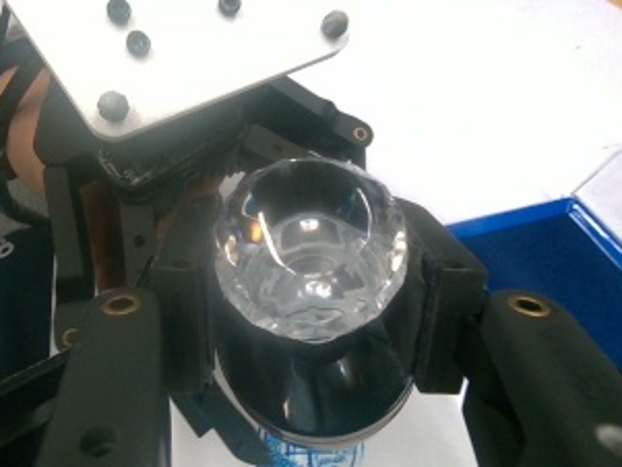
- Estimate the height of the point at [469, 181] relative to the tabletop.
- Around 0 millimetres
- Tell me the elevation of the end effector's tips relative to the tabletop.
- Around 103 millimetres
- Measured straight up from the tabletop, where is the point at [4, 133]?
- Around 79 millimetres
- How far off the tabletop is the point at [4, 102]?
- Around 90 millimetres
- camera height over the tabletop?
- Around 193 millimetres
